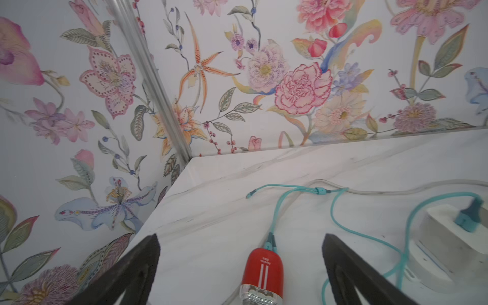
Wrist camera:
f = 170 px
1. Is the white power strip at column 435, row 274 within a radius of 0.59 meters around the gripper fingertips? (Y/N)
Y
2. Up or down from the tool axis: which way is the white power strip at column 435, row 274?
down
